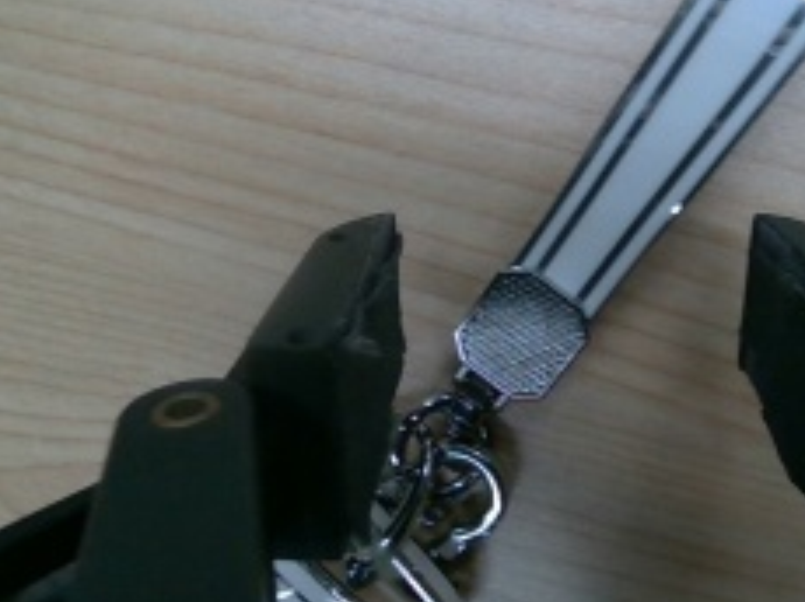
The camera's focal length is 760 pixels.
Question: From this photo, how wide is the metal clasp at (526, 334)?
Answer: around 16 millimetres

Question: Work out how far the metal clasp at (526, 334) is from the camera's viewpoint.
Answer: around 114 millimetres

